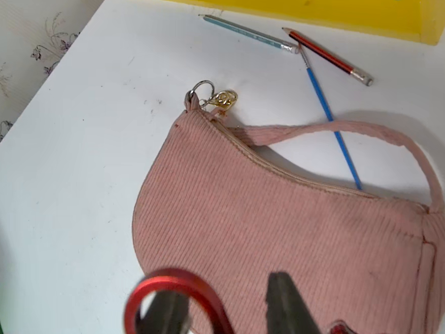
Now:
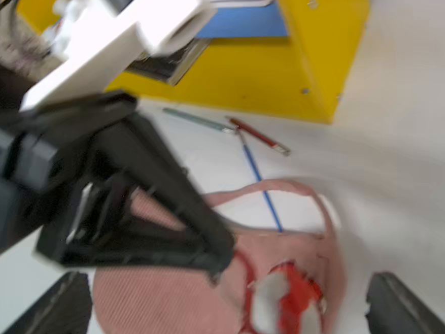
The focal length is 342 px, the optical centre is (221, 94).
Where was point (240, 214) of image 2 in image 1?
[301, 155]
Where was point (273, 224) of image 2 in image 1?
[348, 174]
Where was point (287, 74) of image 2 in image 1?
out of view
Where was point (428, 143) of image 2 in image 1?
out of view
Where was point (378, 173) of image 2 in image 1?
out of view
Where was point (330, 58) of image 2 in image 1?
out of view
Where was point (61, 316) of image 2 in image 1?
on the gripper
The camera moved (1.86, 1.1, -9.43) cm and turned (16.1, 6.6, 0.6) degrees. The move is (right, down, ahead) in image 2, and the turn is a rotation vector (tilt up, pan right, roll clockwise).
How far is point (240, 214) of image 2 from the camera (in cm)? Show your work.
Same point in image 1: (301, 155)
Lens distortion: small, but non-square pixels can throw off triangulation
Estimated depth ≈ 38.1 cm
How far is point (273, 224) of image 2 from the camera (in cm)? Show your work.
Same point in image 1: (348, 174)
Lens distortion: small, but non-square pixels can throw off triangulation
Estimated depth ≈ 35.7 cm
